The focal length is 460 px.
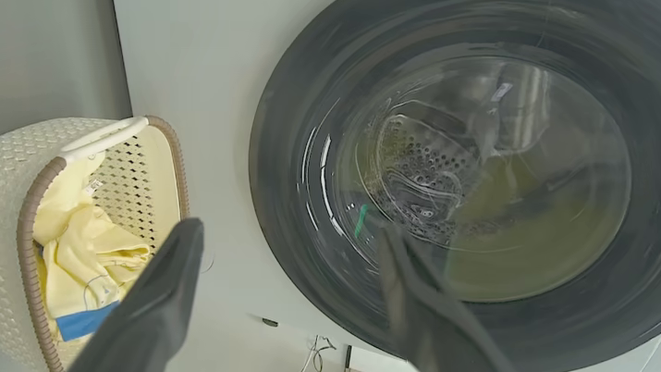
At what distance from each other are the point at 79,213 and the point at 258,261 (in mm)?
243

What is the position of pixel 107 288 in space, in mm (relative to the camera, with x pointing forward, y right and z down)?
(487, -246, 114)

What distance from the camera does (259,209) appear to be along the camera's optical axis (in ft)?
1.776

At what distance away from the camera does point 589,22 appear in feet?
1.256

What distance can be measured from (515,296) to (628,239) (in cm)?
13.2

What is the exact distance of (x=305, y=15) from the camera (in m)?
0.447

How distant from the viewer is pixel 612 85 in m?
0.413

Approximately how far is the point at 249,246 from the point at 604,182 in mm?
421

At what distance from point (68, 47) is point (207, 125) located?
0.648 feet

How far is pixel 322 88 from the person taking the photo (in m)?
0.471

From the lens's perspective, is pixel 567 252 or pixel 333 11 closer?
pixel 333 11

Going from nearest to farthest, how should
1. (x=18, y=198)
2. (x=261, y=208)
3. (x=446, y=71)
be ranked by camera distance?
(x=18, y=198), (x=446, y=71), (x=261, y=208)

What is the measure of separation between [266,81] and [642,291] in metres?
0.438

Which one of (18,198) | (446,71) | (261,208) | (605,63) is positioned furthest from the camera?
(261,208)

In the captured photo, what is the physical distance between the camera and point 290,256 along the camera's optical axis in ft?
1.869

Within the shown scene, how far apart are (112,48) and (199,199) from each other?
22.4 centimetres

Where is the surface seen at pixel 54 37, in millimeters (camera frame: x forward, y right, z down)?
(502, -328, -176)

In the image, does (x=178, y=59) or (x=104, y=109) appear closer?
(x=178, y=59)

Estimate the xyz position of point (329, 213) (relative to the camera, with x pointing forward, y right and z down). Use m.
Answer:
(0.576, -0.002, 0.035)

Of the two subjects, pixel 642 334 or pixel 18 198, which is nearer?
pixel 18 198

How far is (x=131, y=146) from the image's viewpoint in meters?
0.500

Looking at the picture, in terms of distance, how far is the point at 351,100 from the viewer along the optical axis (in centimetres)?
50.2

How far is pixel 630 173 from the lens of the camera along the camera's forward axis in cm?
45.2
